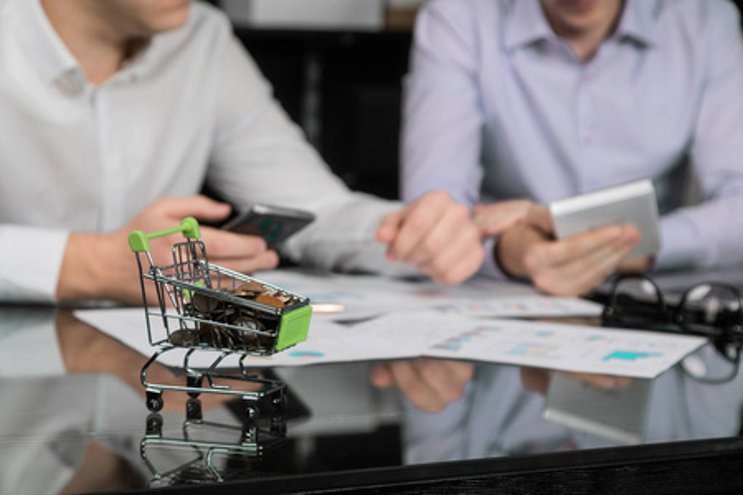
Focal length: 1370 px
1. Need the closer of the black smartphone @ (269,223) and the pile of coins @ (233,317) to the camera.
pile of coins
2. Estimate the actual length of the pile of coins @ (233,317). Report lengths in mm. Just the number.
81
